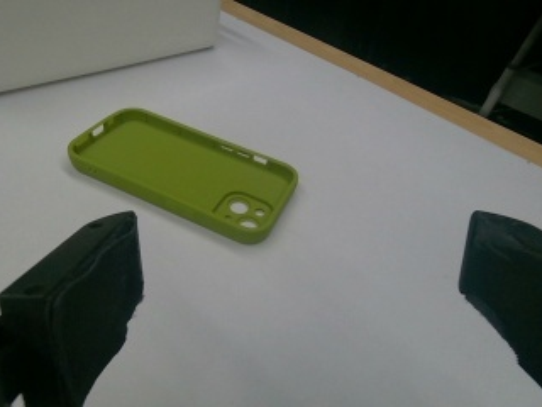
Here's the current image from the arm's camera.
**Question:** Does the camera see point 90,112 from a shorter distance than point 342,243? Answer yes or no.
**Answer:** no

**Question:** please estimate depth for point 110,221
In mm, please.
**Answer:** roughly 85 mm

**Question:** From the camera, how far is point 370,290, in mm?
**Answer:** roughly 219 mm

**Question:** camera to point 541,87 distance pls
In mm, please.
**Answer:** roughly 1450 mm

